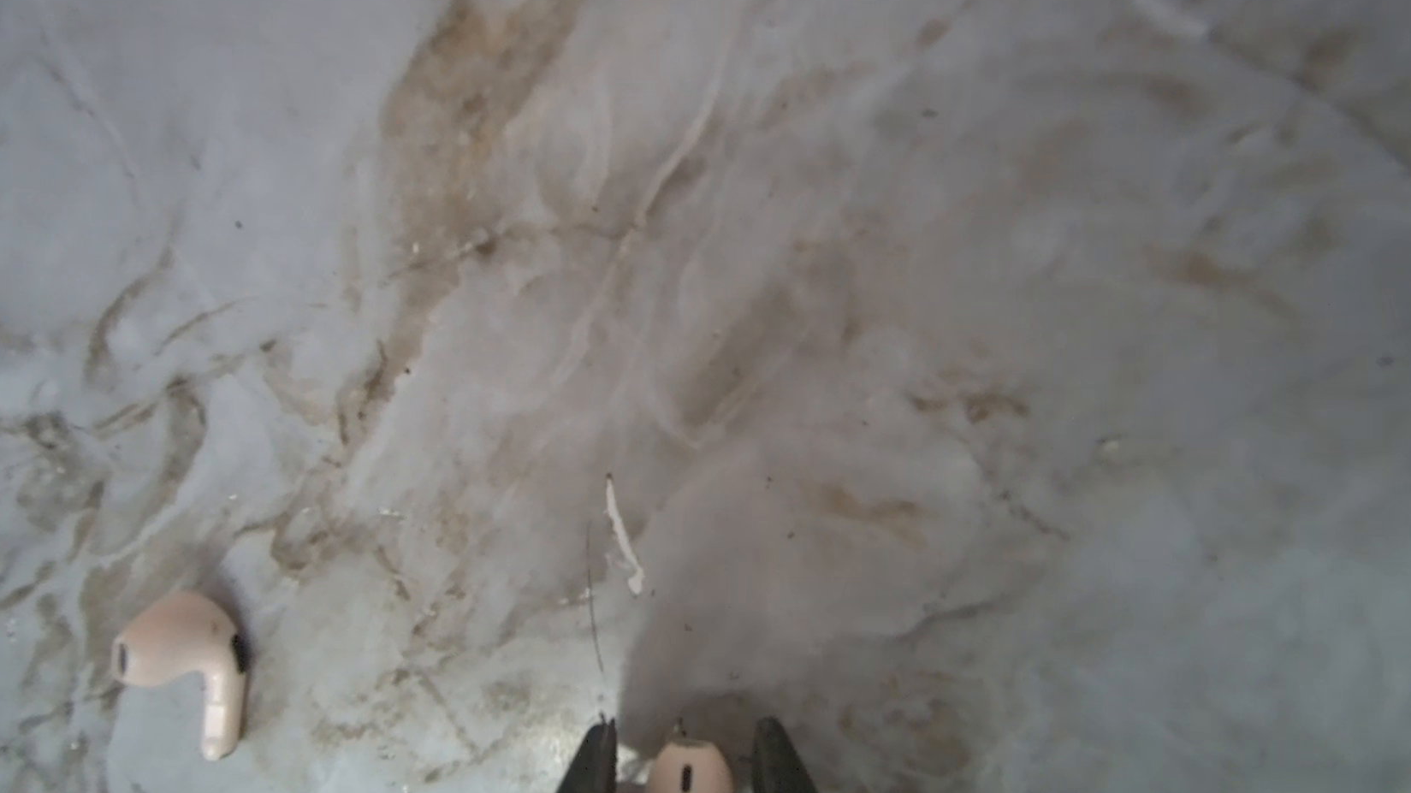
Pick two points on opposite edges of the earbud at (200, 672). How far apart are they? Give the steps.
Real size: about 2.6 cm
Endpoints: (137, 615), (242, 709)
Size in pixels = sqrt((242 - 137)^2 + (709 - 615)^2) = 141 px
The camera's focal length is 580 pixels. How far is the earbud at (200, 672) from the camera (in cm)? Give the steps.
Depth = focal length * real size / size in pixels = 580 * 2.6 / 141 = 10.7 cm
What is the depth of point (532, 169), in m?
0.09
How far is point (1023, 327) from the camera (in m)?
0.08
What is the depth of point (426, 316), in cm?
10.0
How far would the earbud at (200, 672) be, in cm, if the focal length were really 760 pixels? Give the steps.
Depth = focal length * real size / size in pixels = 760 * 2.6 / 141 = 14.0 cm
